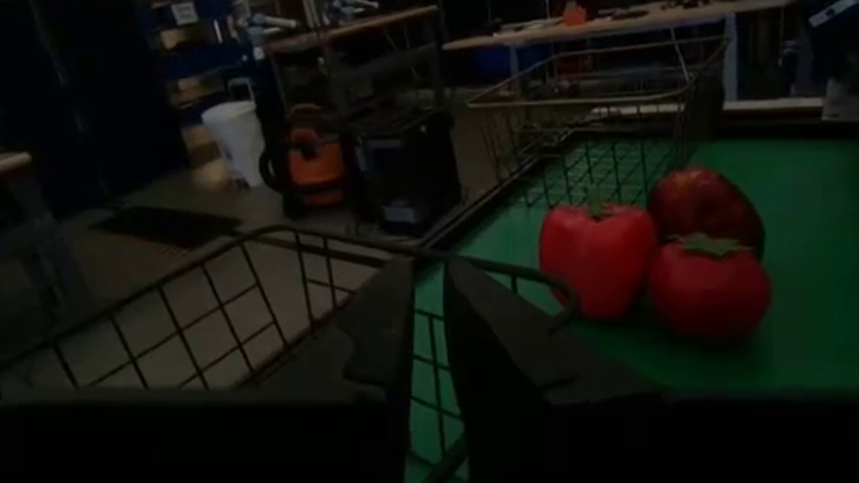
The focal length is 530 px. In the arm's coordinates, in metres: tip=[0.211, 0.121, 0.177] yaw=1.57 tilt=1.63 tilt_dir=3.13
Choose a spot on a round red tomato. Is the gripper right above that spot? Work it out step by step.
Round red tomato: at (707, 278)
Going straight down, the gripper lands: below the picture
Gap right in the picture ≈ 0.154 m
Gap up in the picture ≈ 0.180 m
Picture right, in the arm's axes = (cos(yaw), sin(yaw)) = (cos(1.57), sin(1.57)) = (0.001, 1.000)
Picture up, in the arm's axes = (-sin(yaw), cos(yaw)) = (-1.000, 0.001)
Move = gap right * picture right + gap up * picture up = 0.154 * (0.001, 1.000) + 0.180 * (-1.000, 0.001) = (-0.180, 0.154) m
New position = tip + move = (0.211, 0.121) + (-0.180, 0.154) = (0.031, 0.275) m
Length of the move = sqrt((-0.180)^2 + 0.154^2) = 0.237 m
Lined up (within 0.02 m)? 0.237 >= 0.02, so no
